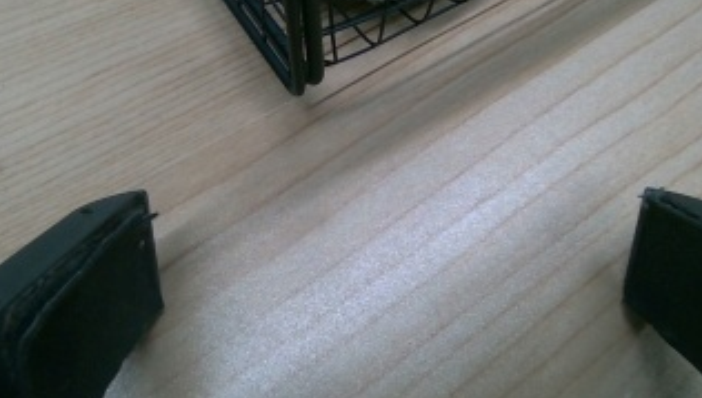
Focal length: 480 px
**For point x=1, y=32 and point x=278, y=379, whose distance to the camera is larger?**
Of point x=1, y=32 and point x=278, y=379, the camera is farther from point x=1, y=32.

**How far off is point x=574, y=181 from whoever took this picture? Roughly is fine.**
Point x=574, y=181 has a depth from the camera of 11 cm.

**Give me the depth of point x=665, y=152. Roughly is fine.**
Measured from the camera, point x=665, y=152 is 11 cm away.

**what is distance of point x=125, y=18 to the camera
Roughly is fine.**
The camera sees point x=125, y=18 at a depth of 13 cm.

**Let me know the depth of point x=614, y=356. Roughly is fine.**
Point x=614, y=356 has a depth from the camera of 9 cm.

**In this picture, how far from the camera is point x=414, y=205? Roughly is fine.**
From where the picture was taken, point x=414, y=205 is about 11 cm away.

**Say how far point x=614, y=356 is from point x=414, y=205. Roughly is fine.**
distance from point x=614, y=356 to point x=414, y=205 is roughly 5 cm

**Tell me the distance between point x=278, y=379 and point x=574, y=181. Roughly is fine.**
A straight line from point x=278, y=379 to point x=574, y=181 would be 8 cm long.

